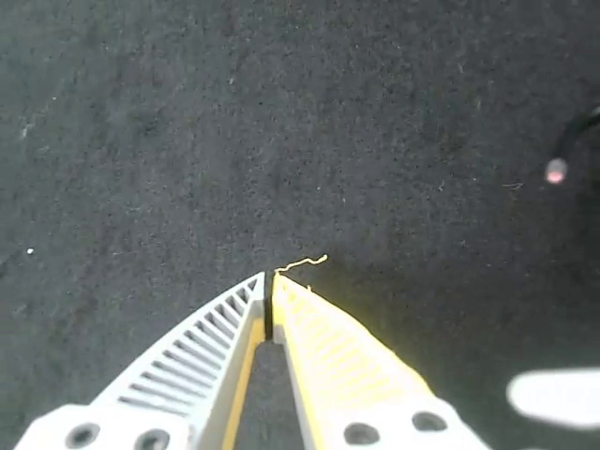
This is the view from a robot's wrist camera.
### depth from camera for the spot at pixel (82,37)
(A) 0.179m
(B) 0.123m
(A)

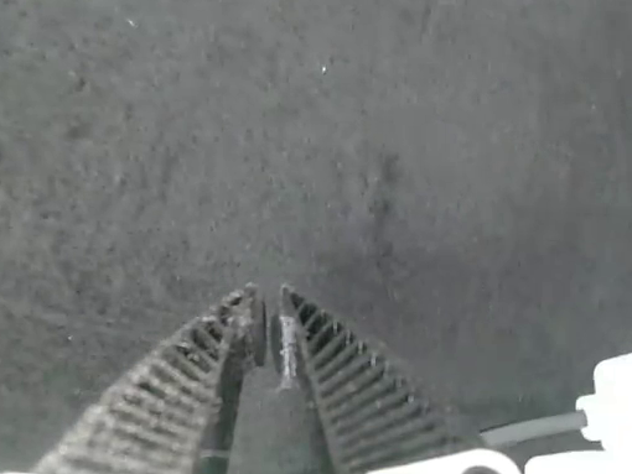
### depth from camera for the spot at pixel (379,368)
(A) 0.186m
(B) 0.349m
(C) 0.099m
(C)

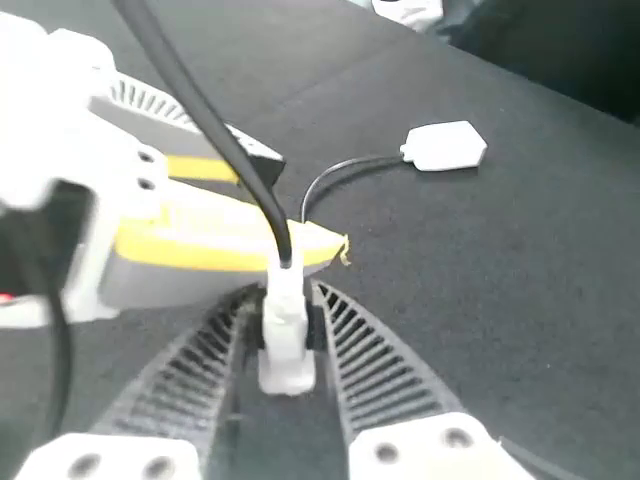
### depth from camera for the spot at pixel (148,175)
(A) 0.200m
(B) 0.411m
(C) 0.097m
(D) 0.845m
(C)

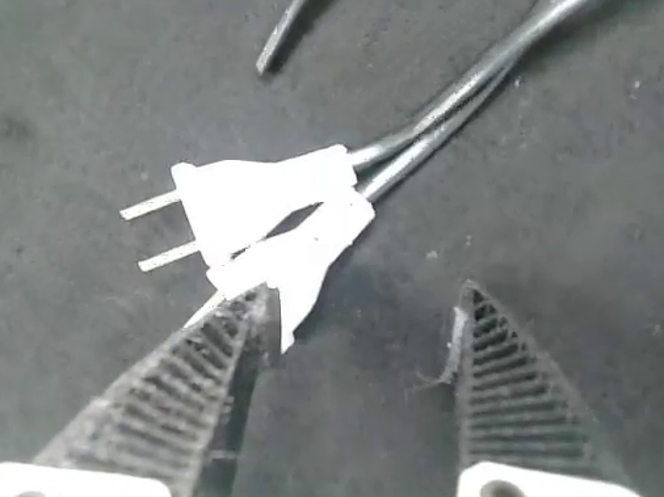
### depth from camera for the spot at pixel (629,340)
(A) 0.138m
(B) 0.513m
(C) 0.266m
(A)

